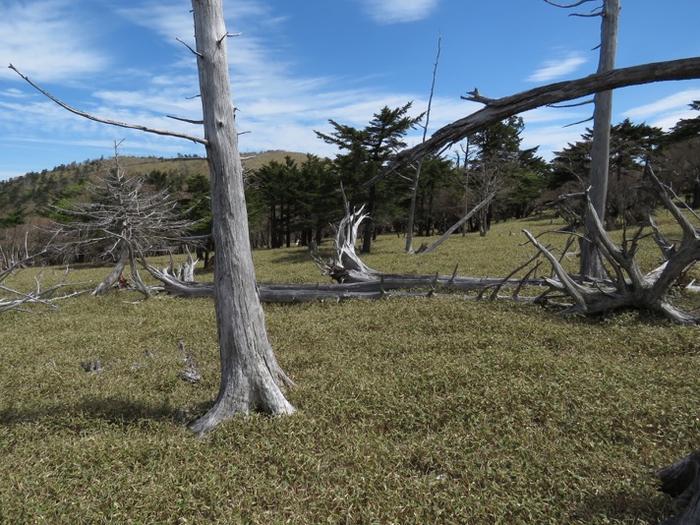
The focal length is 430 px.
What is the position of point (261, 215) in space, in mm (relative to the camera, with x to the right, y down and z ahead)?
(-9783, -5134, 46279)

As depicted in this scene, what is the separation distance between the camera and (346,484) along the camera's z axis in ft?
13.5

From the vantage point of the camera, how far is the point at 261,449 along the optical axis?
15.5 ft

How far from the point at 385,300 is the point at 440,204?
116ft

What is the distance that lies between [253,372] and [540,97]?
14.9 ft

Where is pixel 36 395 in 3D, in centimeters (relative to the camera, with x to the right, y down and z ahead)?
(-482, 205, 646)

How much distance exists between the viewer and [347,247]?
15.5m

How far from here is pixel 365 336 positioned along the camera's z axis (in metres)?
8.85

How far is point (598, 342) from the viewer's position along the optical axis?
7.74 m

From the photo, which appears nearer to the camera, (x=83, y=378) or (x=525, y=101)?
(x=525, y=101)

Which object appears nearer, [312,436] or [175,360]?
[312,436]

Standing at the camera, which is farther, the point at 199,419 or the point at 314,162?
the point at 314,162

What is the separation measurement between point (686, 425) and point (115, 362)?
896cm

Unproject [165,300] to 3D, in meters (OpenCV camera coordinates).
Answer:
(-6.43, 1.31, 14.68)

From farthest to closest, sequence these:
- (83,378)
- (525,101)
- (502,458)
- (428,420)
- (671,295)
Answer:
1. (671,295)
2. (83,378)
3. (428,420)
4. (502,458)
5. (525,101)

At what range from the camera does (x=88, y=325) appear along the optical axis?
11.4 meters

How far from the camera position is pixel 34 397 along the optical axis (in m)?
6.38

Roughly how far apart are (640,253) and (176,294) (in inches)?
738

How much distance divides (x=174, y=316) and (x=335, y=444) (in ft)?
29.3

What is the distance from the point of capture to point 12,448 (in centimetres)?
492

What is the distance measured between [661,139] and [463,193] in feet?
63.0

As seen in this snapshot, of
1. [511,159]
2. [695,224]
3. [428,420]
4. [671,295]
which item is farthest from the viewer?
[511,159]

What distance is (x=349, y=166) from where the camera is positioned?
30343 millimetres
